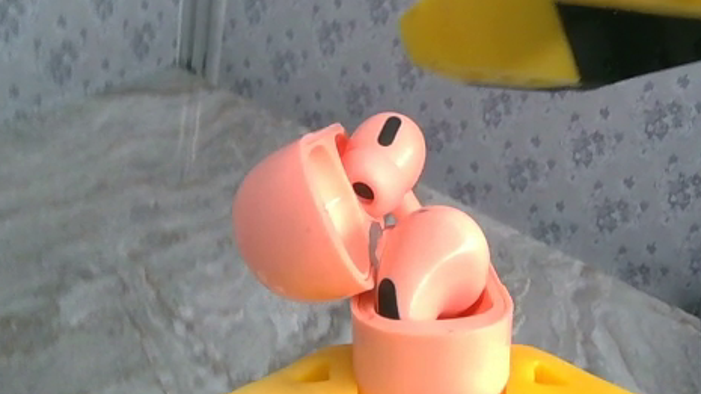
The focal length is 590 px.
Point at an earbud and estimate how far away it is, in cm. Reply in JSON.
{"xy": [434, 254], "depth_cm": 7.7}
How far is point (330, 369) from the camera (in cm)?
7.9
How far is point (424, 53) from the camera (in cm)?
18.4
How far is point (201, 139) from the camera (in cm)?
65.3
